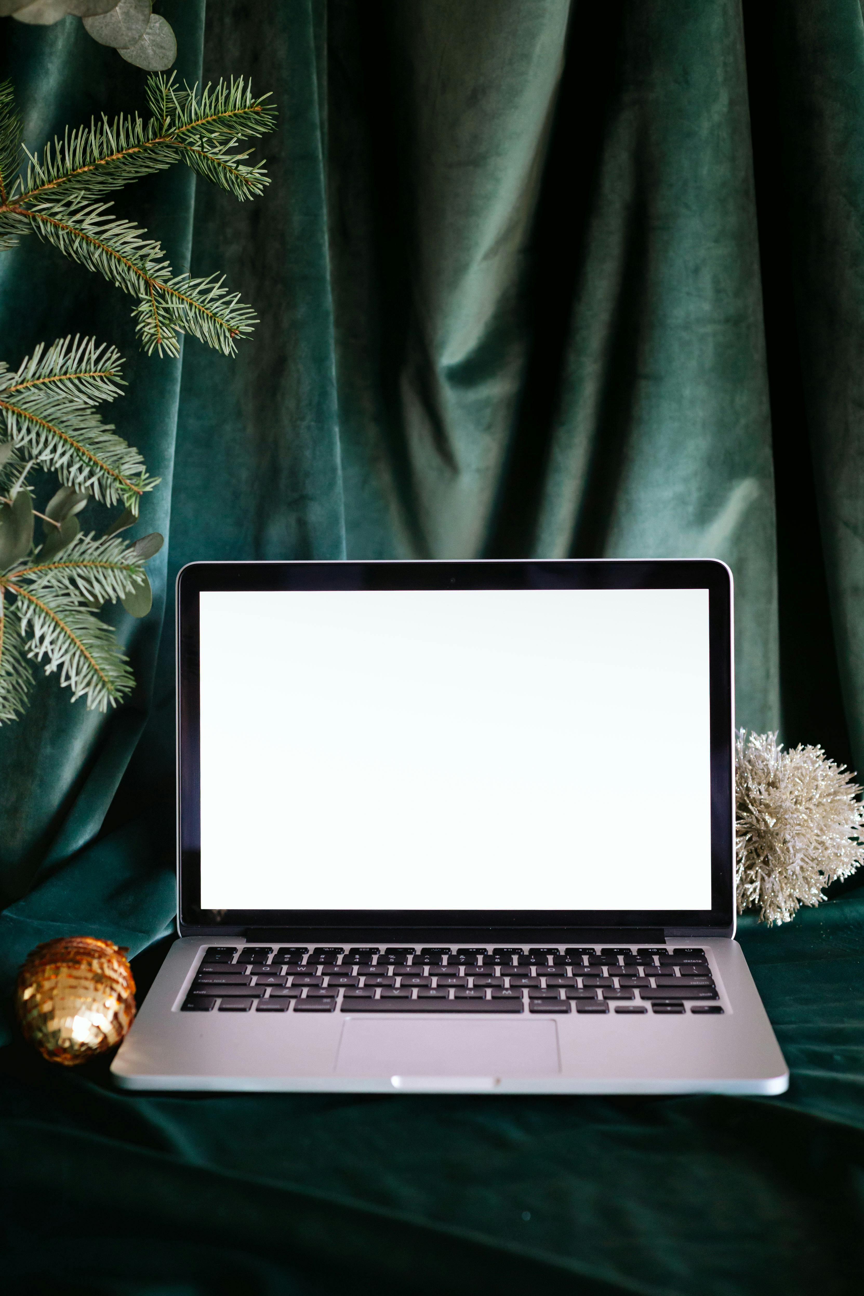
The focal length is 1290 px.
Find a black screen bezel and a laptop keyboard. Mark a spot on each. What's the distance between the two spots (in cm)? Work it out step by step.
Black screen bezel: pixel (450, 578), depth ≈ 73.5 cm
Laptop keyboard: pixel (453, 980), depth ≈ 67.4 cm
Difference across the image ≈ 21.4 cm
Depth difference = 73.5 - 67.4 = 6.1 cm
Straight-line distance = sqrt(difference across the image^2 + depth difference^2) = sqrt(21.4^2 + 6.1^2) = 22.3 cm
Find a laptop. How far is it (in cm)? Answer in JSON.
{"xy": [453, 835], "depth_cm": 72.7}
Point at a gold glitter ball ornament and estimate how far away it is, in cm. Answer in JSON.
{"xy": [75, 998], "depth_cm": 61.0}
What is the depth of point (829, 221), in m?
0.794
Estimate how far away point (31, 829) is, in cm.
77.5
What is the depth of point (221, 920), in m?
0.721
